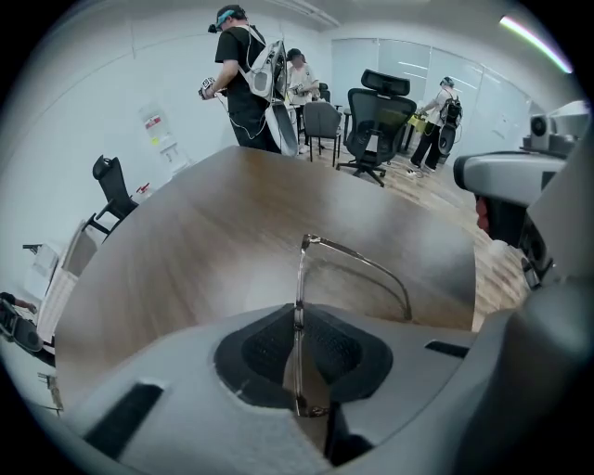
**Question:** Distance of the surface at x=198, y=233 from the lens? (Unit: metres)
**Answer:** approximately 0.22 metres

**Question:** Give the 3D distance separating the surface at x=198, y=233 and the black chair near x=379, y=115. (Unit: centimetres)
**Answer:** approximately 136 centimetres

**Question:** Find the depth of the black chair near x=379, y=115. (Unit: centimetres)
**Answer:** approximately 80 centimetres

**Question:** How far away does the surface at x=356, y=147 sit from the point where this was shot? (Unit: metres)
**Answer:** approximately 1.13 metres

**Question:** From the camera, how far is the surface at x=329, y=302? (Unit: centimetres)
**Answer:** approximately 15 centimetres

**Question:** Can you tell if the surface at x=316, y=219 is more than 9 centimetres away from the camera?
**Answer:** yes

